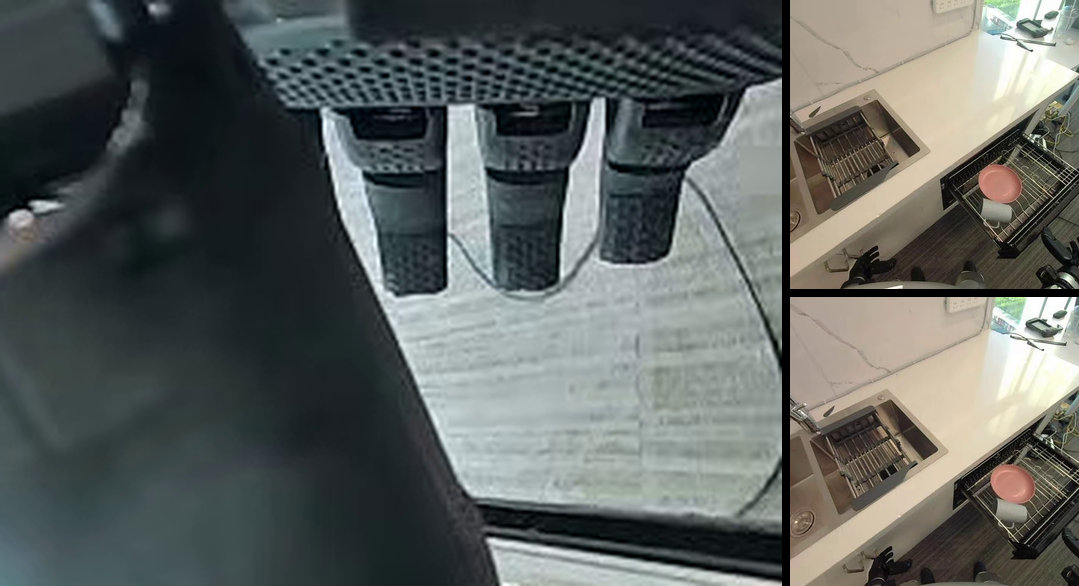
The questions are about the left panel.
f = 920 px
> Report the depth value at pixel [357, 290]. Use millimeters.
about 64 millimeters
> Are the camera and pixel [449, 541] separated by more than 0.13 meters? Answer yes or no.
no
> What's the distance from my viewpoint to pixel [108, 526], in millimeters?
about 55 millimeters
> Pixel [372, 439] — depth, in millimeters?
about 64 millimeters
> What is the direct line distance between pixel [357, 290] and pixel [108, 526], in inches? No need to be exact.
about 1 inch
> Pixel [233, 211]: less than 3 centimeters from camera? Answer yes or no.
no
